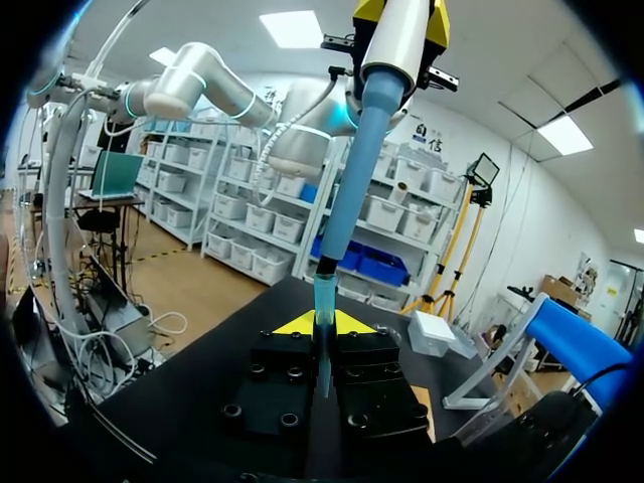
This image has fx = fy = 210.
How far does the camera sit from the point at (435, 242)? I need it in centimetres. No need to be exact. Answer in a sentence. The point at (435, 242) sits 199 centimetres from the camera.
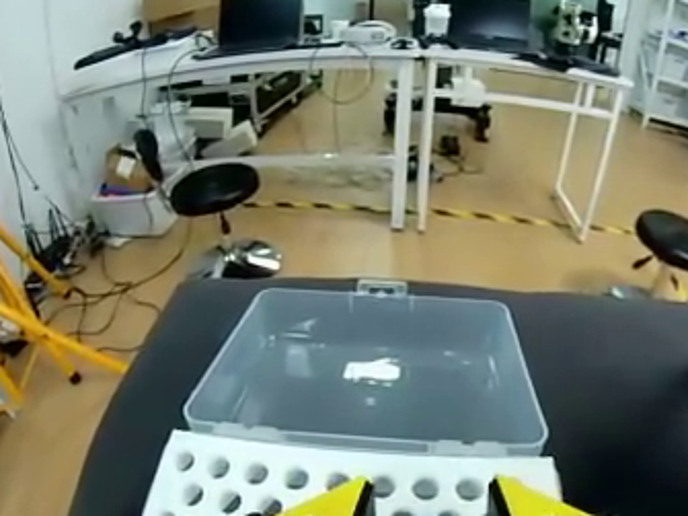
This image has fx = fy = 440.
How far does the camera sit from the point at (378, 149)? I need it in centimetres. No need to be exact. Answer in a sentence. The point at (378, 149) sits 261 centimetres from the camera.
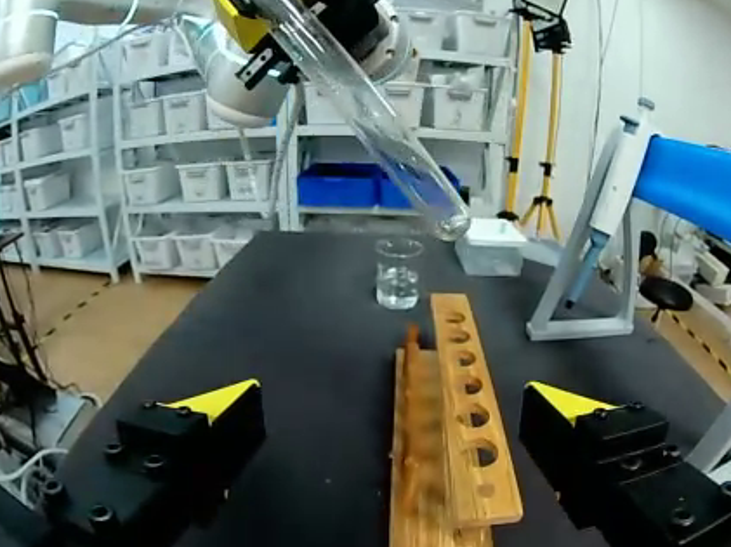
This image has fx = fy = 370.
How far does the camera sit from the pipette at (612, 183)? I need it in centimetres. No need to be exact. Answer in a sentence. The pipette at (612, 183) sits 28 centimetres from the camera.
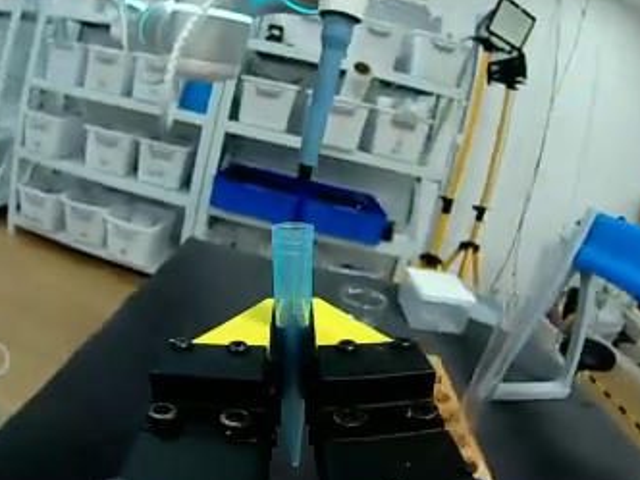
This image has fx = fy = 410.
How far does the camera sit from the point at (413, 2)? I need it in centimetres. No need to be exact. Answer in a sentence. The point at (413, 2) sits 217 centimetres from the camera.
